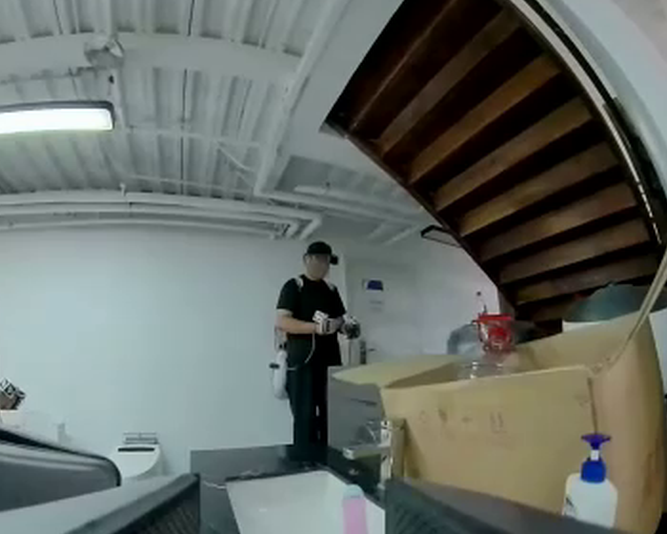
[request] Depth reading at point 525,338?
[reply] 1.68 m
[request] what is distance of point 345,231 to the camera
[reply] 3.27 m
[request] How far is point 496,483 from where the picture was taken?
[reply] 0.36 m
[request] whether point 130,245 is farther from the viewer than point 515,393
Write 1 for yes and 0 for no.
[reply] 1
